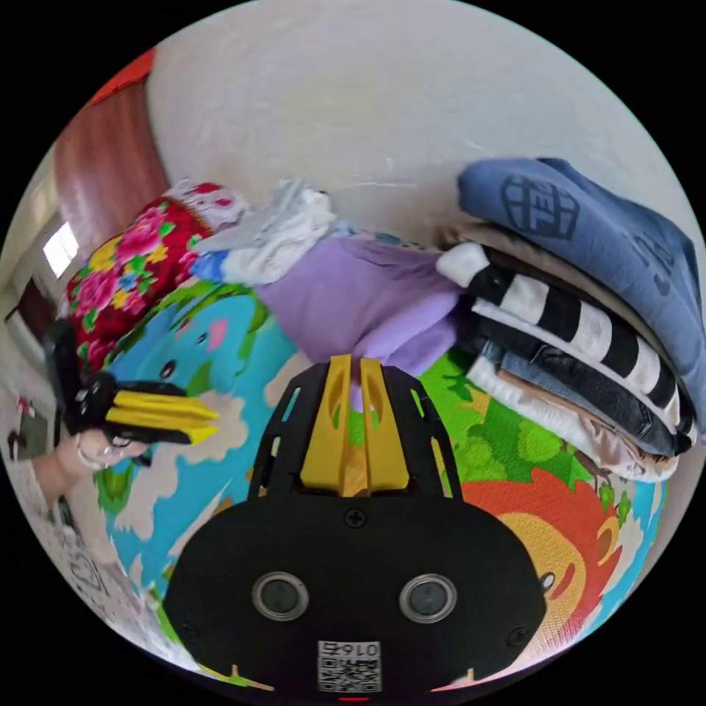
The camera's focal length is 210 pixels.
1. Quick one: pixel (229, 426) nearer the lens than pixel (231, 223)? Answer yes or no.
yes
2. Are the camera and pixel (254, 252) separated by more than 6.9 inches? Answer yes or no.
yes
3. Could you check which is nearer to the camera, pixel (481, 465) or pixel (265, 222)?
pixel (481, 465)
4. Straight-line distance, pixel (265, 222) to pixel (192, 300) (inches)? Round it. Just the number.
13
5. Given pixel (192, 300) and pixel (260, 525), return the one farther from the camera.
pixel (192, 300)
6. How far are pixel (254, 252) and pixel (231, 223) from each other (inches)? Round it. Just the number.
20
